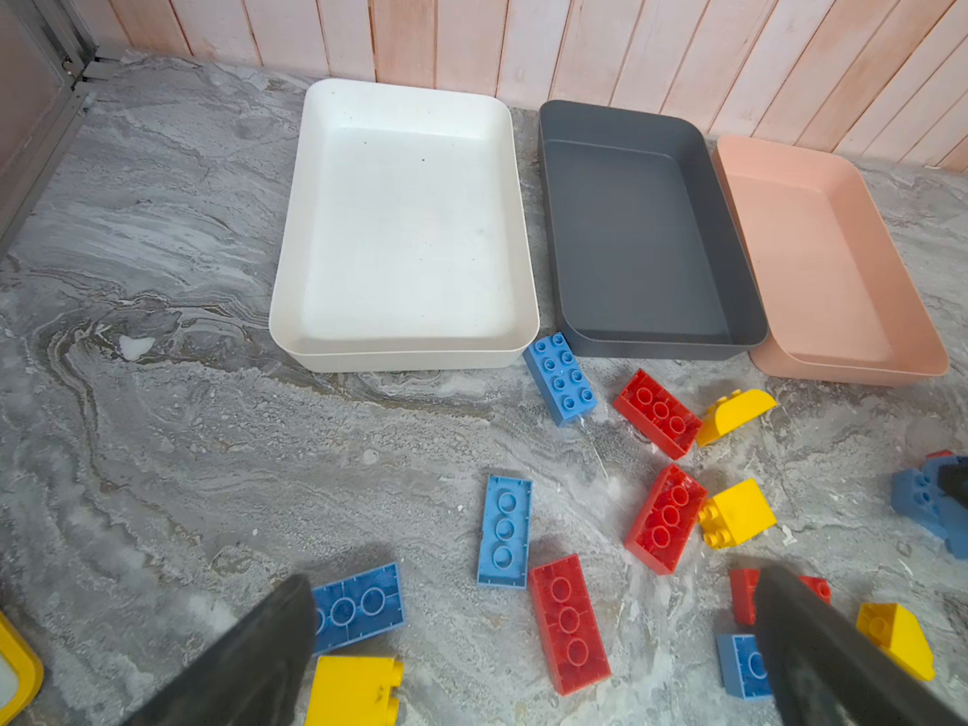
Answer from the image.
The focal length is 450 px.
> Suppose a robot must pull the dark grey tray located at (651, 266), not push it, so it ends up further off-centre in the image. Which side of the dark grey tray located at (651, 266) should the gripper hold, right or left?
right
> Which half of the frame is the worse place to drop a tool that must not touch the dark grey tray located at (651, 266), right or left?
right
